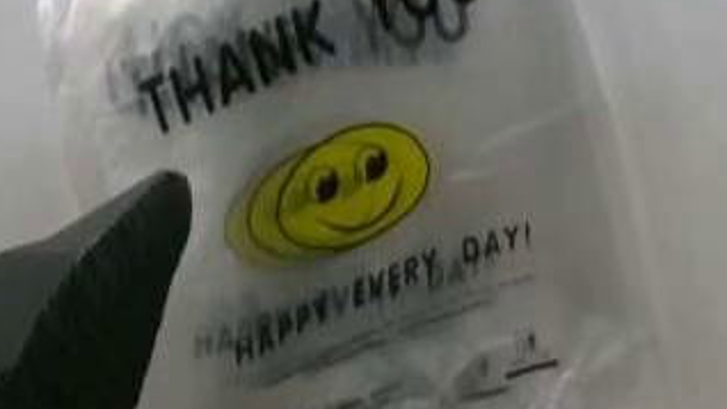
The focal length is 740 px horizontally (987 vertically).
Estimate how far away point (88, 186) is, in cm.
50.8
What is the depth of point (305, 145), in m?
0.502
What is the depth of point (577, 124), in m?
0.462
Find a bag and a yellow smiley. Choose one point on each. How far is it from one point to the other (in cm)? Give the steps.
Bag: at (312, 14), depth ≈ 48.6 cm
Yellow smiley: at (337, 193), depth ≈ 50.9 cm
Difference in the image plane ≈ 8.9 cm
Depth difference = 50.9 - 48.6 = 2.3 cm
Straight-line distance = √(difference in the image plane² + depth difference²) = √(8.9² + 2.3²) = 9.2 cm
